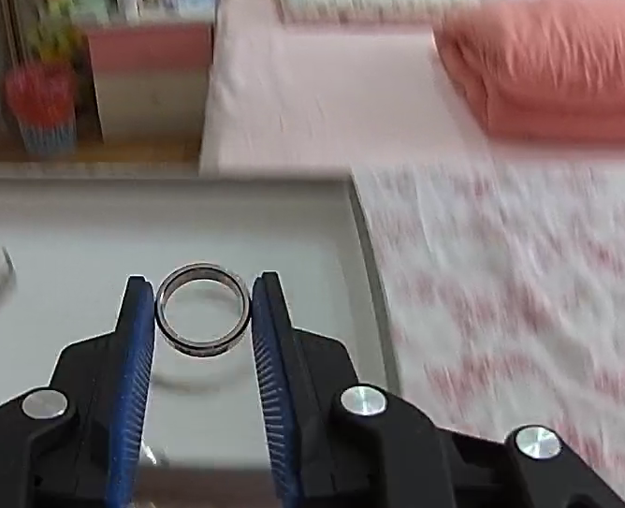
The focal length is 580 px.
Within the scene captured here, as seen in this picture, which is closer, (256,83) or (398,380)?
(398,380)

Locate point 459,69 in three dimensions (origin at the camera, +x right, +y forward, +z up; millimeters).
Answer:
(386, 1382, 447)

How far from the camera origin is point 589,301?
324 millimetres

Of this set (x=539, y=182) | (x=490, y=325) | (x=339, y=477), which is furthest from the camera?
(x=539, y=182)

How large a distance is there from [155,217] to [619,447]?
1.011 feet

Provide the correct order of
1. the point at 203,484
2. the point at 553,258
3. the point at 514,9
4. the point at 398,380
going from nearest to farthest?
1. the point at 203,484
2. the point at 398,380
3. the point at 553,258
4. the point at 514,9

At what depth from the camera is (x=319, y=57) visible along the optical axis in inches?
59.07

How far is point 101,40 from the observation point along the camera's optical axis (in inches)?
71.04

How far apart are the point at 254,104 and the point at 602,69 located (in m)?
0.771

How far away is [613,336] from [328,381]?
0.893ft

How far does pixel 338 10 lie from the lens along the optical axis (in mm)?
1673

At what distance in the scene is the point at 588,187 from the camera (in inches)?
16.82

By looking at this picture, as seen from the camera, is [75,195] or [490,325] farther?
[75,195]

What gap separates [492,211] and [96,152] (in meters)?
1.824

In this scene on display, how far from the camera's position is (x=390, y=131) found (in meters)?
1.184

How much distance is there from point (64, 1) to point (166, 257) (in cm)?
194.7

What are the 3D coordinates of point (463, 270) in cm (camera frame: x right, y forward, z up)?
(9.3, 34.8, -1.2)

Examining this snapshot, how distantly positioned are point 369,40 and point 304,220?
4.552 feet

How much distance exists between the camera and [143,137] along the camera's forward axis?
203.3cm

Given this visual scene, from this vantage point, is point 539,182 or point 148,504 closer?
point 148,504

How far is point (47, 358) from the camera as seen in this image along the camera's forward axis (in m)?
0.272

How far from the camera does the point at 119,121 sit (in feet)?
6.529

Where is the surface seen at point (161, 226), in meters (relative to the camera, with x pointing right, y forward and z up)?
(-0.097, 0.365, 0.017)
